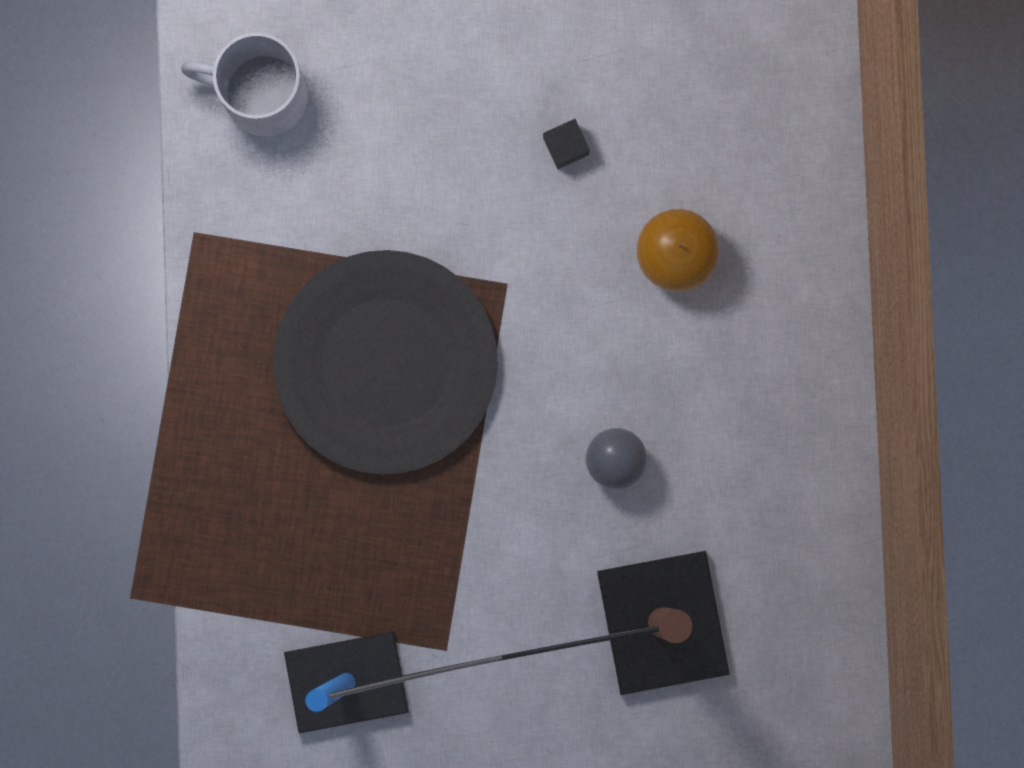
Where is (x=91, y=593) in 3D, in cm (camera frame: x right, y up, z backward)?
(-54.1, -26.9, -365.9)

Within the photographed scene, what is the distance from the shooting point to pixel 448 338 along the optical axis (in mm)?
2743

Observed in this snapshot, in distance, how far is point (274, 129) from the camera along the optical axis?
2.730 meters

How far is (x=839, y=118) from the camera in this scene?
2763mm

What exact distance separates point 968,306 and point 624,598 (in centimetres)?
112.4

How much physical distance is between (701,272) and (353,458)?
0.377 meters

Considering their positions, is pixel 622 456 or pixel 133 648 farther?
pixel 133 648

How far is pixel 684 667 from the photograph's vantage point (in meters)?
2.712

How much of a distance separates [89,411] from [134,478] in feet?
0.343

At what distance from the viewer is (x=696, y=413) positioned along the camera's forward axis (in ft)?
9.002

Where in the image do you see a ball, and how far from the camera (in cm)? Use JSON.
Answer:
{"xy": [616, 458], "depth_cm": 268.2}

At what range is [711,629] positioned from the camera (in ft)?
8.906

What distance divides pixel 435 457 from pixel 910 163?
0.547 metres

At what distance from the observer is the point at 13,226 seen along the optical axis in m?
3.692

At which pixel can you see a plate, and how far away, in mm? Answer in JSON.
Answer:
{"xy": [385, 362], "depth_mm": 2743}

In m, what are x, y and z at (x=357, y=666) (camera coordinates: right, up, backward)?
(-0.147, -0.269, -2.712)

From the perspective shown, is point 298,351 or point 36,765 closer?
point 298,351

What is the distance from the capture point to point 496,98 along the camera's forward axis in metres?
2.765

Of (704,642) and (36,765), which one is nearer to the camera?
(704,642)
